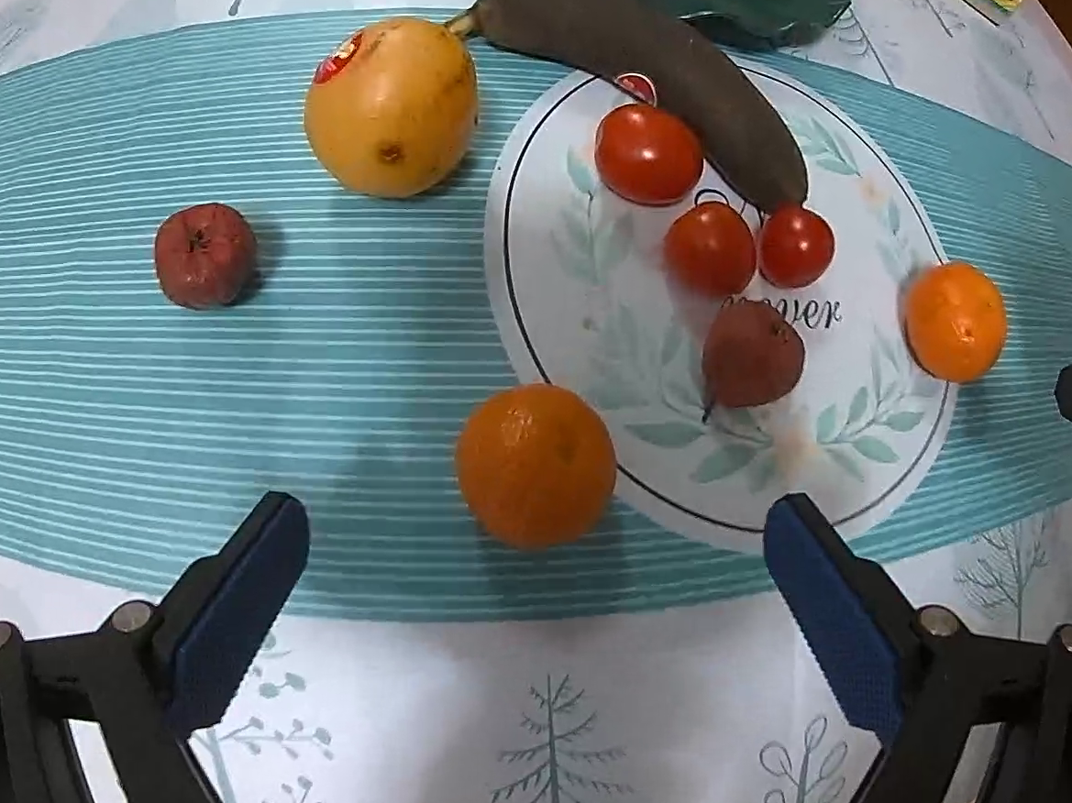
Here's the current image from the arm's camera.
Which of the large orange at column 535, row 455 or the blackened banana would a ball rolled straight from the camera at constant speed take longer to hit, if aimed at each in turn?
the blackened banana
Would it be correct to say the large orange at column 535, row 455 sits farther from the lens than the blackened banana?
no
